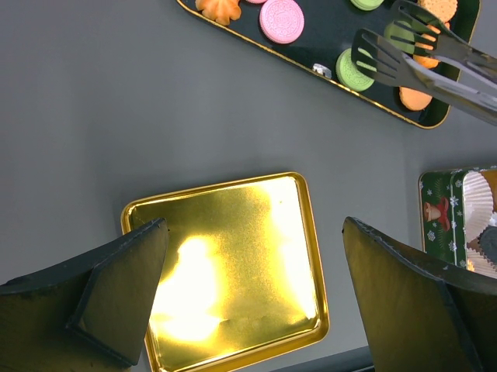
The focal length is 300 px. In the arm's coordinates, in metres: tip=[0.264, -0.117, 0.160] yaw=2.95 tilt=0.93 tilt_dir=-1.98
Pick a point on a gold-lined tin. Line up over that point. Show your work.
Gold-lined tin: pixel (241, 297)
Where the gripper would land: (215, 211)
Gap right in the image: about 0.027 m
Gap up in the image: about -0.084 m
Image right, in the arm's axes = (cos(yaw), sin(yaw)) = (cos(2.95), sin(2.95)) = (-0.982, 0.190)
Image up, in the arm's axes = (-sin(yaw), cos(yaw)) = (-0.190, -0.982)
Move = gap right * image right + gap up * image up = 0.027 * (-0.982, 0.190) + (-0.084) * (-0.190, -0.982) = (-0.011, 0.088) m
Goal = tip + move = (0.264, -0.117) + (-0.011, 0.088) = (0.253, -0.029) m
Distance to move = sqrt((-0.011)^2 + 0.088^2) = 0.089 m
Already lined up (within 0.02 m)? 0.089 >= 0.02, so no
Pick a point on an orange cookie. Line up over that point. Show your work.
Orange cookie: pixel (415, 100)
Where the gripper would land: (215, 211)
Gap right in the image: about 0.218 m
Gap up in the image: about 0.120 m
Image right, in the arm's axes = (cos(yaw), sin(yaw)) = (cos(2.95), sin(2.95)) = (-0.982, 0.190)
Image up, in the arm's axes = (-sin(yaw), cos(yaw)) = (-0.190, -0.982)
Move = gap right * image right + gap up * image up = 0.218 * (-0.982, 0.190) + 0.120 * (-0.190, -0.982) = (-0.237, -0.076) m
Goal = tip + move = (0.264, -0.117) + (-0.237, -0.076) = (0.027, -0.193) m
Distance to move = sqrt((-0.237)^2 + (-0.076)^2) = 0.249 m
Already lined up (within 0.02 m)? 0.249 >= 0.02, so no
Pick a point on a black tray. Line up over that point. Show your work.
Black tray: pixel (334, 21)
Where the gripper would land: (215, 211)
Gap right in the image: about 0.122 m
Gap up in the image: about 0.196 m
Image right, in the arm's axes = (cos(yaw), sin(yaw)) = (cos(2.95), sin(2.95)) = (-0.982, 0.190)
Image up, in the arm's axes = (-sin(yaw), cos(yaw)) = (-0.190, -0.982)
Move = gap right * image right + gap up * image up = 0.122 * (-0.982, 0.190) + 0.196 * (-0.190, -0.982) = (-0.157, -0.169) m
Goal = tip + move = (0.264, -0.117) + (-0.157, -0.169) = (0.107, -0.286) m
Distance to move = sqrt((-0.157)^2 + (-0.169)^2) = 0.231 m
Already lined up (within 0.02 m)? 0.231 >= 0.02, so no
